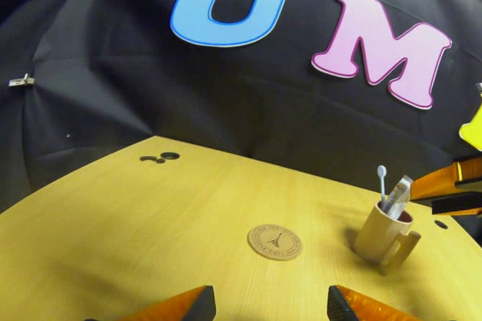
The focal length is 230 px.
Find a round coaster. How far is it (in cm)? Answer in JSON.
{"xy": [275, 242], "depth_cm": 34.7}
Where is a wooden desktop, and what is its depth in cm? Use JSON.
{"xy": [104, 241], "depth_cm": 23.9}
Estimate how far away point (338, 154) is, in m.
0.62
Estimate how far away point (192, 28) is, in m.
0.41
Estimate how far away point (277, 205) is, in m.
0.46
